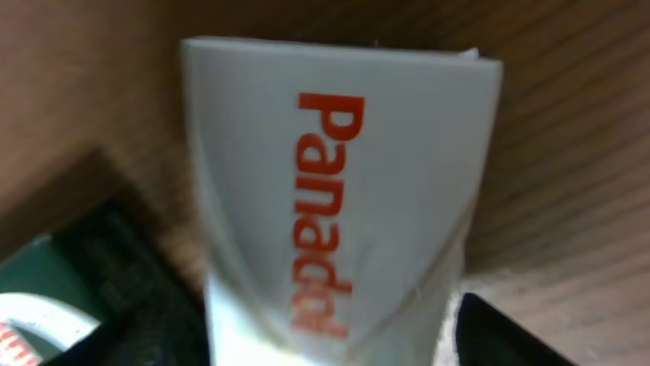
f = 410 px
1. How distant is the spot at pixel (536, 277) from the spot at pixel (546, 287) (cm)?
Approximately 0.4cm
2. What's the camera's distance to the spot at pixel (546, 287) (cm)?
Approximately 10.5cm
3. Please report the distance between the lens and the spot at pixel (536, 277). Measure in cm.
Approximately 10.4cm
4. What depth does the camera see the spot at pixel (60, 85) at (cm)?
Approximately 9.9cm
